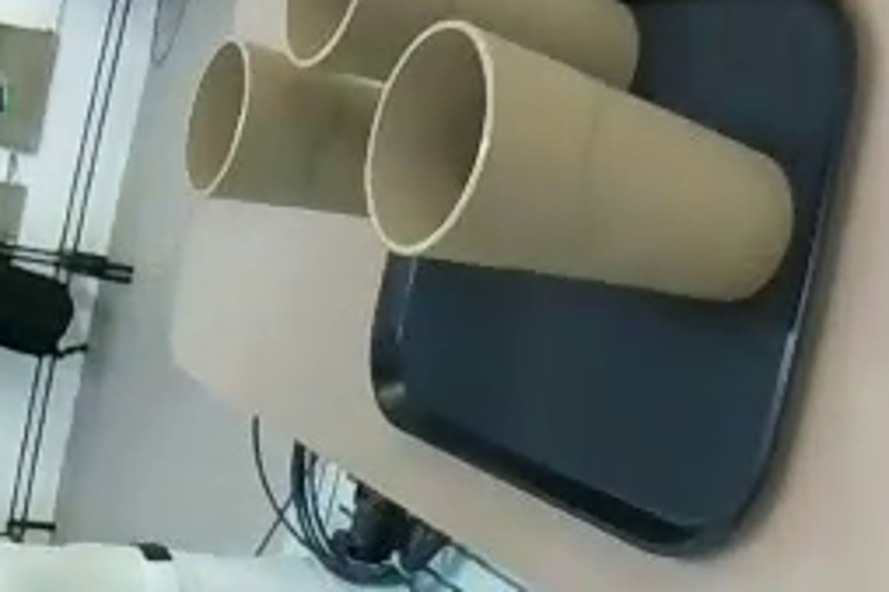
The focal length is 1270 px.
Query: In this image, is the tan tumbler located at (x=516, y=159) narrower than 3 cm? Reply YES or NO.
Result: NO
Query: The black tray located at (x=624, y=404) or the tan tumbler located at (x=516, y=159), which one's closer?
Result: tan tumbler
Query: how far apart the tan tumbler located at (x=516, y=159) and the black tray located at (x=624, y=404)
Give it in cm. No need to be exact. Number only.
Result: 20
